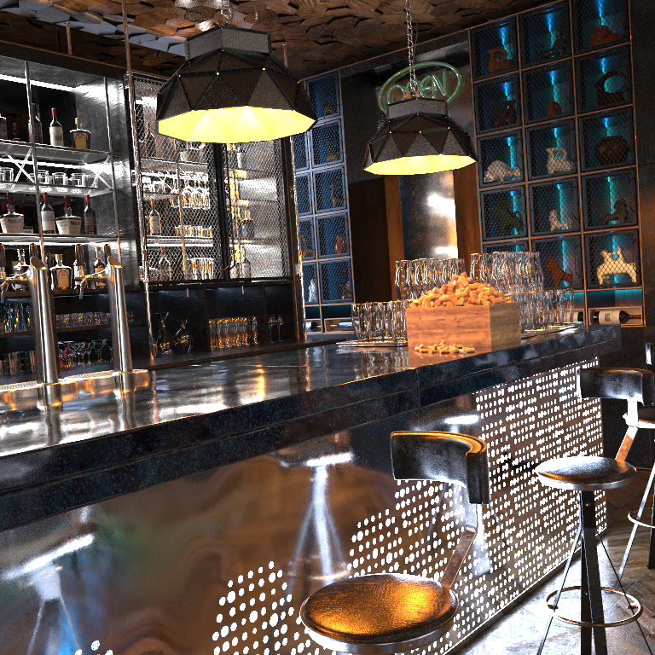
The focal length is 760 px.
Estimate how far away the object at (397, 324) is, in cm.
371.8
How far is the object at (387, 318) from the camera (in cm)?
383.2
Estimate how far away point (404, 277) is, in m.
3.970
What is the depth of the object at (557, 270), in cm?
593.4
